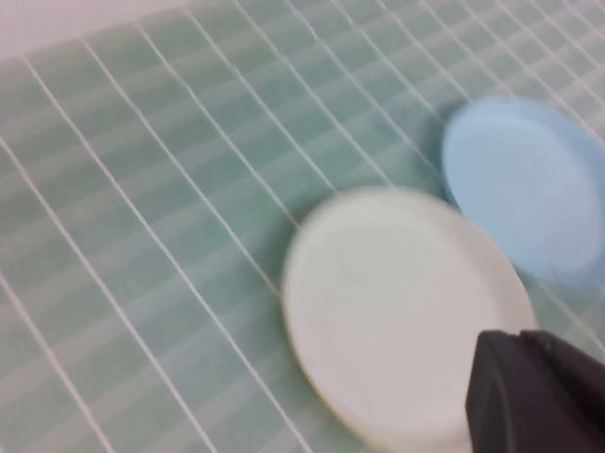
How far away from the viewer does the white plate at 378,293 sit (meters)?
Estimated at 0.473 m.

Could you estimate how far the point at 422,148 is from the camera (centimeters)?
That's 55.8 cm.

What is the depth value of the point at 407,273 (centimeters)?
Roughly 48.8 cm.

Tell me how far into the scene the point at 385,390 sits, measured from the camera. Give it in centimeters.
Somewhere near 43.1 cm.

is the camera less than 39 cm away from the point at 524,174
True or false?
False.

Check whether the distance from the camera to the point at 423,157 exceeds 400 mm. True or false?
True.

